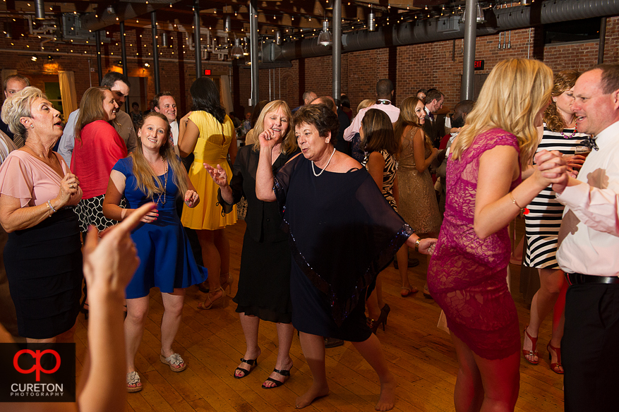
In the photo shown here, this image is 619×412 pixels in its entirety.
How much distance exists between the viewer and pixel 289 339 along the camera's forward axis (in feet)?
8.84

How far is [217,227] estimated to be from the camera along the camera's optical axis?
3.73 meters

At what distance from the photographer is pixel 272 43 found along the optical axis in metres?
15.8

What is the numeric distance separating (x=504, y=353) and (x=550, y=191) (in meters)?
1.38

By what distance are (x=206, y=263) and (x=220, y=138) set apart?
1.01 meters

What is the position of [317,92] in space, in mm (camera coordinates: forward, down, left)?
(15953, -3873, -265)

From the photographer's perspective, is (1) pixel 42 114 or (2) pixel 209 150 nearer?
(1) pixel 42 114

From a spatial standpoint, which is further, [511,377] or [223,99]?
[223,99]

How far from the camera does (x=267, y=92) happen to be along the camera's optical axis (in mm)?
18203

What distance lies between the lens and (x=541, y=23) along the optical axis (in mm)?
8664

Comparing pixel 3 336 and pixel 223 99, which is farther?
pixel 223 99

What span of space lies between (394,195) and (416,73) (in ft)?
31.7

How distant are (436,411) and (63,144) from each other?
353 centimetres

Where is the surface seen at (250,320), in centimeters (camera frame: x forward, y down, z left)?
(274, 67, 35)

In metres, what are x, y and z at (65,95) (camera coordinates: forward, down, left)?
(14.80, -3.50, 7.75)

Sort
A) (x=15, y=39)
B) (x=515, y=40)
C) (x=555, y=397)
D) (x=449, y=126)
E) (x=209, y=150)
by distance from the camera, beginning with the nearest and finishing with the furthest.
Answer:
(x=555, y=397), (x=209, y=150), (x=449, y=126), (x=515, y=40), (x=15, y=39)

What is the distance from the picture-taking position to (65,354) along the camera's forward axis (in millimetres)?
1578

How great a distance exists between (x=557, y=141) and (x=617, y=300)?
1.43m

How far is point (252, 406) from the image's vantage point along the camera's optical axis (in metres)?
2.46

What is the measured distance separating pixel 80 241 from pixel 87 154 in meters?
1.01

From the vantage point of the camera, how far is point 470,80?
18.3 feet

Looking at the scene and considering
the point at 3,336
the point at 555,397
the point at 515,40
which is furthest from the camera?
the point at 515,40

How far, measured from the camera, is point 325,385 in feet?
8.19
